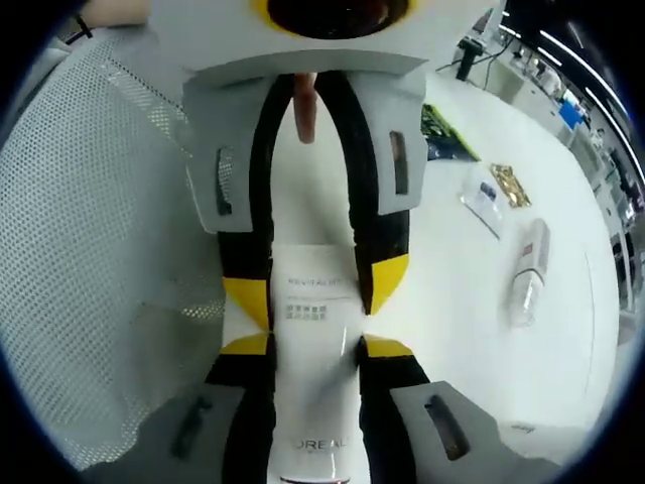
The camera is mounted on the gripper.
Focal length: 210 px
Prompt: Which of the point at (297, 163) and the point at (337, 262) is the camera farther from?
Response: The point at (297, 163).

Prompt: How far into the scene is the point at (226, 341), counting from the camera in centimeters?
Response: ~12.3 centimeters.

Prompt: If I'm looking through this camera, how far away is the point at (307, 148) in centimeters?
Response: ~18.8 centimeters.

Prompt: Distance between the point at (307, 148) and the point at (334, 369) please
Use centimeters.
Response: ~18.0 centimeters.

